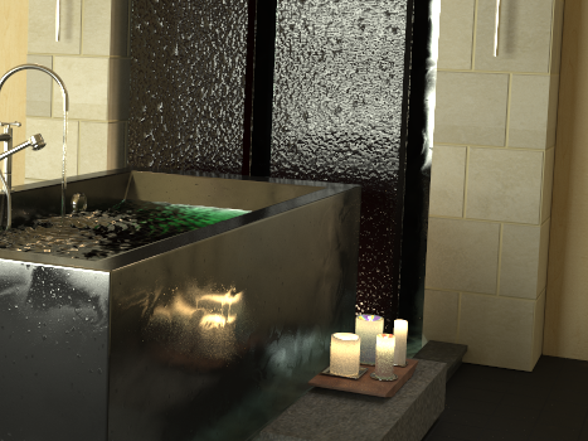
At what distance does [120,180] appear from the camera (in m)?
4.67

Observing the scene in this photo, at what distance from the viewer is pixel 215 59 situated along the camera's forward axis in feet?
16.6

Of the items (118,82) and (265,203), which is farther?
(118,82)

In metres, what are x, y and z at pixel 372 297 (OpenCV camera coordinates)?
(0.34, 0.34, 4.95)

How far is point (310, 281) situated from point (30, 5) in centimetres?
223

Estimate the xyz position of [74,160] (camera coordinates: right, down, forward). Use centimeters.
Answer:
(-106, -29, 534)

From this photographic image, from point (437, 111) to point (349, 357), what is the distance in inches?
56.9

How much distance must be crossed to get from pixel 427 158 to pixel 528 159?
57cm

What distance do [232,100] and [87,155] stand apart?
2.61ft

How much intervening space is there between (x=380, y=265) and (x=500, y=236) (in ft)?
1.76

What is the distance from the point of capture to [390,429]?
10.9 ft

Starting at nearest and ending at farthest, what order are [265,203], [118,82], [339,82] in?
[265,203] → [339,82] → [118,82]

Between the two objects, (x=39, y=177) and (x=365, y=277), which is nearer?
(x=365, y=277)

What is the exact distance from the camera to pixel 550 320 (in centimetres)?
501

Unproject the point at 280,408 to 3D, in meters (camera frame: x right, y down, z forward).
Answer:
(-0.05, 0.64, 3.87)

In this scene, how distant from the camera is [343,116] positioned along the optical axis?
488 centimetres

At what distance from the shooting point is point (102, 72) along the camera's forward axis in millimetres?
5230

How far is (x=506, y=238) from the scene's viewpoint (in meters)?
4.70

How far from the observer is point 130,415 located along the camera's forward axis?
9.14 ft

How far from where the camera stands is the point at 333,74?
192 inches

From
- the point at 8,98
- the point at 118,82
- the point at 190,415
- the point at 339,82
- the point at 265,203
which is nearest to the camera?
the point at 190,415

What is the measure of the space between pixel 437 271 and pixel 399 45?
3.19 ft

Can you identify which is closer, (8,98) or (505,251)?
(505,251)
